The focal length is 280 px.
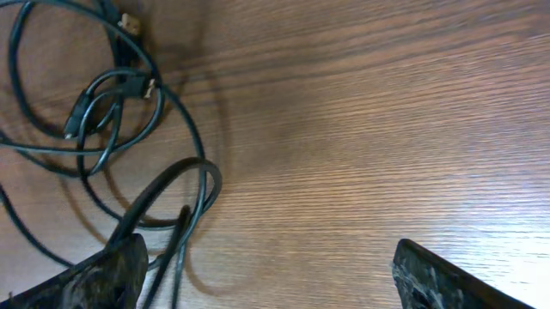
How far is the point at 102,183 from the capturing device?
25.0 centimetres

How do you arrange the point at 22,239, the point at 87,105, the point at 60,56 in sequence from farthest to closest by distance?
1. the point at 22,239
2. the point at 60,56
3. the point at 87,105

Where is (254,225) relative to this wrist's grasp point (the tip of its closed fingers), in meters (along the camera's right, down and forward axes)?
(-0.013, 0.018, 0.109)

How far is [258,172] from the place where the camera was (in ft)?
0.659

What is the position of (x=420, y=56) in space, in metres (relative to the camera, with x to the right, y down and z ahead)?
(0.088, -0.057, 0.164)

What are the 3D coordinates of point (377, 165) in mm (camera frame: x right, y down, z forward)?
(66, 7, 175)

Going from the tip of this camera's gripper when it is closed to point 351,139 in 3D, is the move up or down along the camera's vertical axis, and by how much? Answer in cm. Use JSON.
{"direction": "up", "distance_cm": 4.4}

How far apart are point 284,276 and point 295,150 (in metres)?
0.091

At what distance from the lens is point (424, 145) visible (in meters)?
0.166

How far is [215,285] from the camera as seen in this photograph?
8.57 inches

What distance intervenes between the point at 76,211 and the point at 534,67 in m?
0.359

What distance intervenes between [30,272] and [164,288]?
0.561 ft

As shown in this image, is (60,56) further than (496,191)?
Yes

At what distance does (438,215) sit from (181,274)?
19.4 centimetres

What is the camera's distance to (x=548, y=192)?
14.8cm

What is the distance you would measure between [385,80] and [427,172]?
61 millimetres

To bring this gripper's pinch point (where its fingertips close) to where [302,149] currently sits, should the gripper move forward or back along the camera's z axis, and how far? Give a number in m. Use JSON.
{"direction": "forward", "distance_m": 0.095}

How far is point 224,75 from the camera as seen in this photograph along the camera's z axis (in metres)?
0.205

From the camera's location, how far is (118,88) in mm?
224

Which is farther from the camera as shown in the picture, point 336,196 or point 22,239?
point 22,239

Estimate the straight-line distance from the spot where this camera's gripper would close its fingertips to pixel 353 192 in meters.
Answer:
0.101

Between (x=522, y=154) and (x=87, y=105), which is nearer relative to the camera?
(x=522, y=154)

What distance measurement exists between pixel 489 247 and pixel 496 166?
4.7cm

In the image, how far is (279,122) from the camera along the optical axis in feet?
0.635

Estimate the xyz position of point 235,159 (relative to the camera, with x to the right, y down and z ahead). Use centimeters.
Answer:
(-2.7, 0.4, 20.6)

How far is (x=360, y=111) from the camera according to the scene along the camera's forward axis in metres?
0.176

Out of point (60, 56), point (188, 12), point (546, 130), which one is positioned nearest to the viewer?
point (546, 130)
